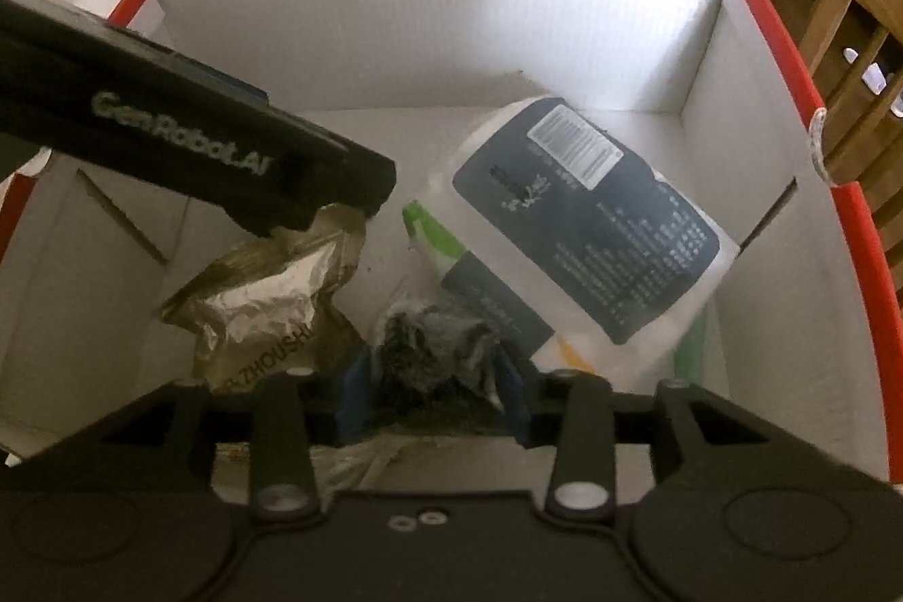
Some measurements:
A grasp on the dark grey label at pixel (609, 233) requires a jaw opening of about 5 cm.
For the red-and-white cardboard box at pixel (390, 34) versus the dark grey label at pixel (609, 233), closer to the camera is the dark grey label.
